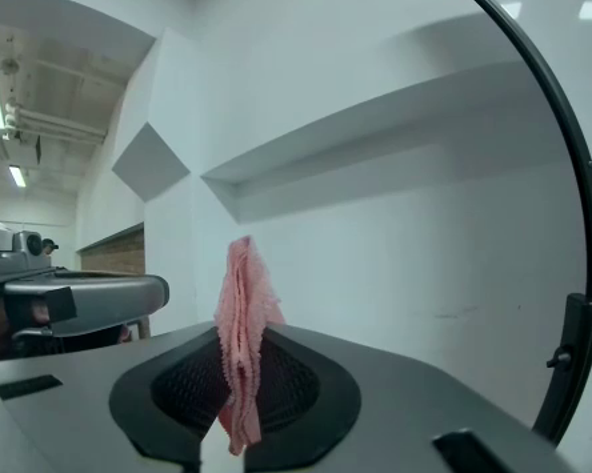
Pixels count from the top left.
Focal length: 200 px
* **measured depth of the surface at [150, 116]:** 40.8 cm.
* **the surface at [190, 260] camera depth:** 51.9 cm.
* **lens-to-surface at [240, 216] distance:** 66.4 cm.
